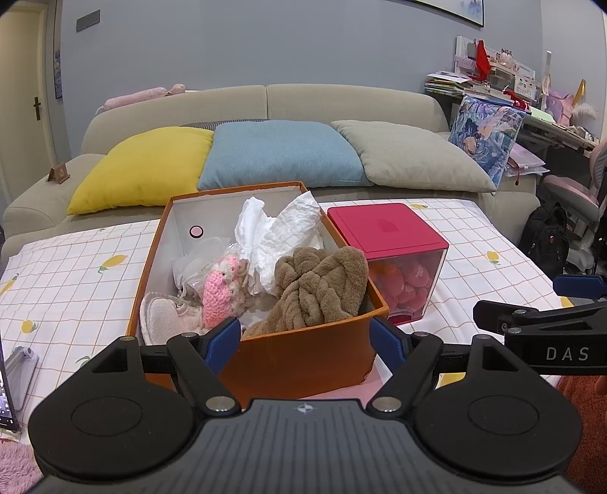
> How far is the point at (220,344) from the point at (65,236)? Measure in cm. Use a full sentence.
The point at (220,344) and the point at (65,236) sit about 70.5 cm from each other.
> Please compute the straight-line distance between the point at (506,81) and the point at (275,214). Measure in cm. Use a full sentence.
The straight-line distance between the point at (506,81) and the point at (275,214) is 178.0 cm.
> Need depth of the point at (275,214) from the camera. Measure in cm. Use a full sentence.
The camera is separated from the point at (275,214) by 45.6 cm.
> What's the depth to the point at (266,394)? Measure in cm. Use a full sentence.
From the viewpoint of this photo, the point at (266,394) is 23.9 cm away.
> From the camera's point of view, is the point at (360,55) or the point at (517,98) farther away? Use a full sentence.
Of the two, the point at (517,98) and the point at (360,55), the farther is the point at (360,55).
> What's nearer the camera in this picture, the point at (65,236) or the point at (220,344)? Use a full sentence.
Of the point at (65,236) and the point at (220,344), the camera is closer to the point at (220,344).
> Distance of the point at (506,81) from the lens? Measure in cm. Use a full sentence.
The camera is separated from the point at (506,81) by 115.6 cm.
